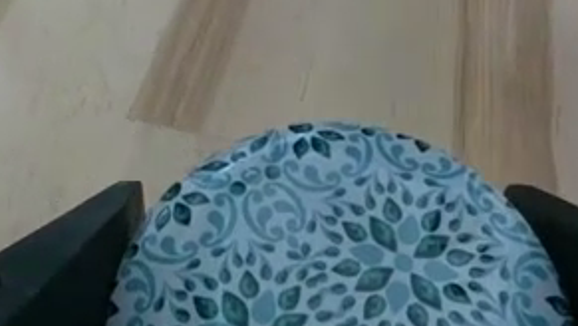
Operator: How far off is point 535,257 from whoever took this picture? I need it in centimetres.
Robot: 8.5 cm
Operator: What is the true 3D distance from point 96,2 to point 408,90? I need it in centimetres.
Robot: 9.4 cm
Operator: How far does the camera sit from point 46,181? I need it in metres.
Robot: 0.156 m
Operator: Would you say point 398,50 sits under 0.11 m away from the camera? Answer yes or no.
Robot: no
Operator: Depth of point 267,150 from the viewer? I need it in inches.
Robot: 3.6 in
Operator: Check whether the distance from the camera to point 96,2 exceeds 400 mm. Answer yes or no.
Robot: no
